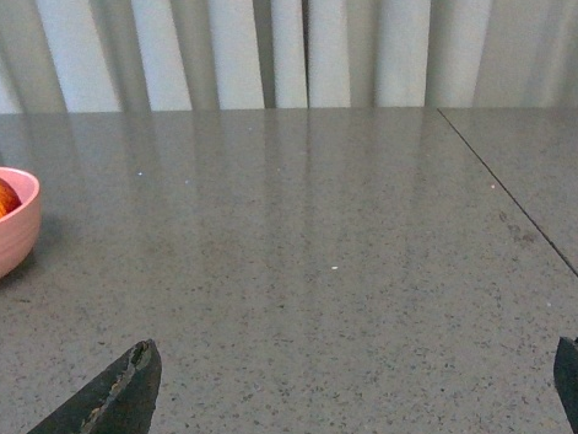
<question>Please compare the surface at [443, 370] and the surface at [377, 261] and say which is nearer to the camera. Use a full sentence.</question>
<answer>In this photo, of the surface at [443, 370] and the surface at [377, 261], the one closer to the camera is the surface at [443, 370].</answer>
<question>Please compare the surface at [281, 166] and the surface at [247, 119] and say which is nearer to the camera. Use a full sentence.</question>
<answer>In this photo, of the surface at [281, 166] and the surface at [247, 119], the one closer to the camera is the surface at [281, 166].</answer>
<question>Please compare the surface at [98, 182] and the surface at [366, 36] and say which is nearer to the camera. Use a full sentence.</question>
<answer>In this photo, of the surface at [98, 182] and the surface at [366, 36], the one closer to the camera is the surface at [98, 182].</answer>
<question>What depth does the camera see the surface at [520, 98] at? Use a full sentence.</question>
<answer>Looking through the camera, the surface at [520, 98] is about 72 centimetres away.</answer>
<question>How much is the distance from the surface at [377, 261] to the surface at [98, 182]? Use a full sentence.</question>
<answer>The distance separating the surface at [377, 261] and the surface at [98, 182] is roughly 30 centimetres.</answer>
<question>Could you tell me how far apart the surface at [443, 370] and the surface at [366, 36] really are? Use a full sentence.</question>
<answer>Taking depth into account, the surface at [443, 370] and the surface at [366, 36] are 54 centimetres apart.</answer>
